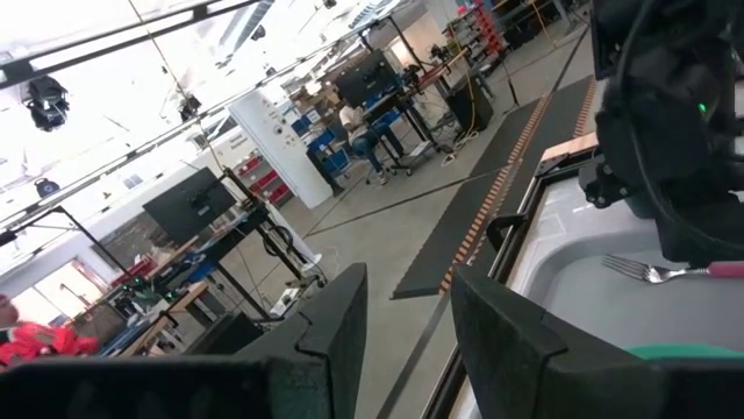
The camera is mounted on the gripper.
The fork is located 445 mm from the end effector's fingertips.
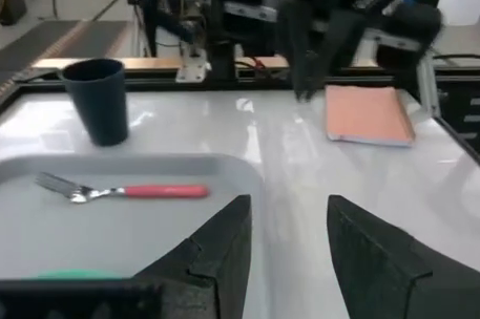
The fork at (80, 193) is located 373 mm from the end effector's fingertips.
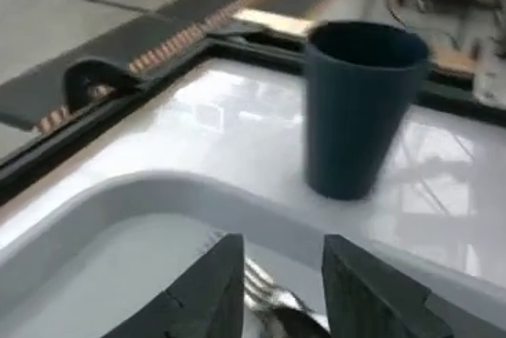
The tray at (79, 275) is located 180 mm from the end effector's fingertips.
